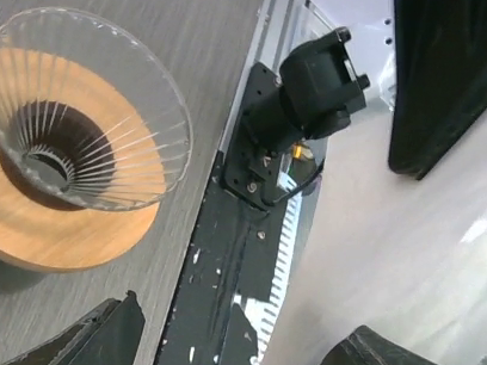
In the photo, compared with the filter at column 470, row 237, is the dripper at column 82, row 106 down or up?
=> Up.
To reach the dripper at column 82, row 106, which is stationary, would the filter at column 470, row 237 move closer to the camera or farther from the camera?
=> Farther.
left or right: which way does the filter at column 470, row 237 go to reach the dripper at column 82, row 106?
=> Left.
